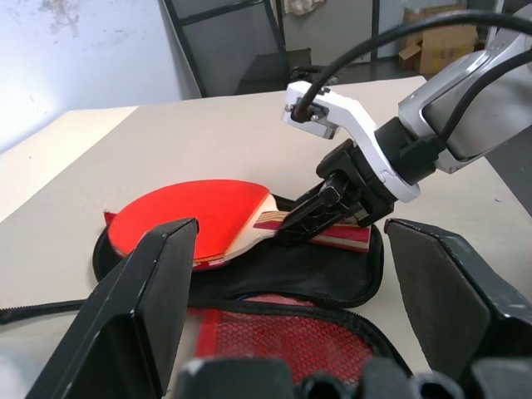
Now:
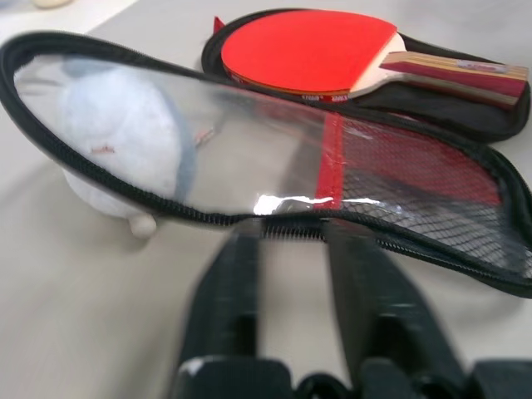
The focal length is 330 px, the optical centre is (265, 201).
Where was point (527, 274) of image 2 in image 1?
out of view
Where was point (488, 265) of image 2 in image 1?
out of view
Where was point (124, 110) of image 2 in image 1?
out of view
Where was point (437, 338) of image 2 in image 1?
on the gripper
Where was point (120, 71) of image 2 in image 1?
out of view
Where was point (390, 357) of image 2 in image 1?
on the gripper
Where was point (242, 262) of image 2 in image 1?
on the gripper
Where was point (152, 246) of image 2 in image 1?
out of view
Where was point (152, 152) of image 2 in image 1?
out of view
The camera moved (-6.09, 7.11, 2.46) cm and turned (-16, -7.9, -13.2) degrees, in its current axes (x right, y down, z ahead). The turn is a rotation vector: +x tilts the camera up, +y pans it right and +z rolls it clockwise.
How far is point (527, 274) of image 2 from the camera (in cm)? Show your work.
Same point in image 1: out of view, so can't triangulate
Depth by eye ~ 14.7 cm
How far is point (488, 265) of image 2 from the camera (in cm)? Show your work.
Same point in image 1: out of view, so can't triangulate
Depth by eye ~ 14.8 cm
